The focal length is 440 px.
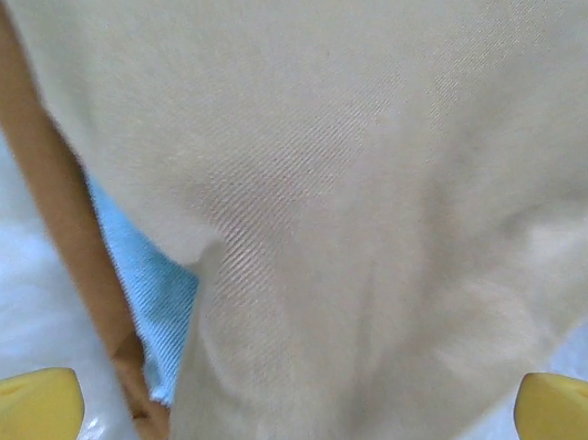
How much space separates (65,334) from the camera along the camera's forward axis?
0.665ft

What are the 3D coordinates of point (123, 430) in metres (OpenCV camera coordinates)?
(-0.080, 0.099, 0.200)

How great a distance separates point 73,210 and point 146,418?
3.76 inches

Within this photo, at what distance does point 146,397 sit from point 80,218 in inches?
3.24

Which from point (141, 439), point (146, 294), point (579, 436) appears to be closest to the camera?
point (579, 436)

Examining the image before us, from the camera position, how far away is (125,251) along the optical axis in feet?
0.52

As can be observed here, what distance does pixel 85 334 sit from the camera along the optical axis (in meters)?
0.21

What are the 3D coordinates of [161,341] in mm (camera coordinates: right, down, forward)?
(-48, 44, 156)

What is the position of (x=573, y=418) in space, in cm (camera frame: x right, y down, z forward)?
(5.0, 3.5, 7.5)

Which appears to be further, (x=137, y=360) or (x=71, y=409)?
(x=137, y=360)

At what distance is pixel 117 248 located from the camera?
15.8 cm

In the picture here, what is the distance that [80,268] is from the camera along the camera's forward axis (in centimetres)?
18.7

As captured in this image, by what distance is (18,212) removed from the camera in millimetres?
211

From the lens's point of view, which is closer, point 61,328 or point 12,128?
point 12,128

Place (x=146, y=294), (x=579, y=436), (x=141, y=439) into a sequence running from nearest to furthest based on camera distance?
(x=579, y=436) < (x=146, y=294) < (x=141, y=439)

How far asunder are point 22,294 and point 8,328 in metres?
0.02

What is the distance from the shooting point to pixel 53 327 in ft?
0.66

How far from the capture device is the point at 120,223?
15.8cm

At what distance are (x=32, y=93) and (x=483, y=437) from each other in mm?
338

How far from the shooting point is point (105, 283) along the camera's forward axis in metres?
0.19

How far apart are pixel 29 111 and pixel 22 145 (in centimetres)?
1.4

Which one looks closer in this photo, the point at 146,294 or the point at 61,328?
the point at 146,294

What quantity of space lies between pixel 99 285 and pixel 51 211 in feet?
0.12
